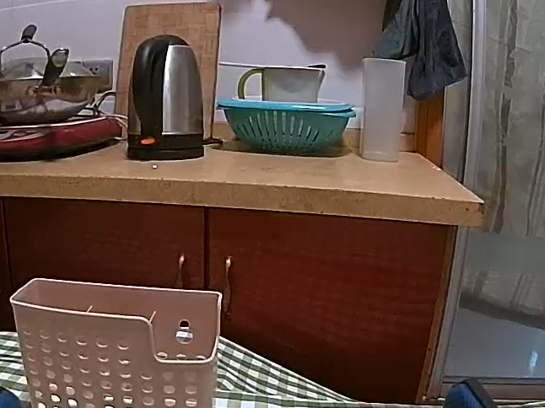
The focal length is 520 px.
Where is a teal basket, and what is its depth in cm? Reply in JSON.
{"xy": [266, 126], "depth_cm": 102.3}
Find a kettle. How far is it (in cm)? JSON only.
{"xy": [167, 88], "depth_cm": 89.9}
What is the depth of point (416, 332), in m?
0.79
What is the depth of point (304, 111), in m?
0.97
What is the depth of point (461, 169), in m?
1.33
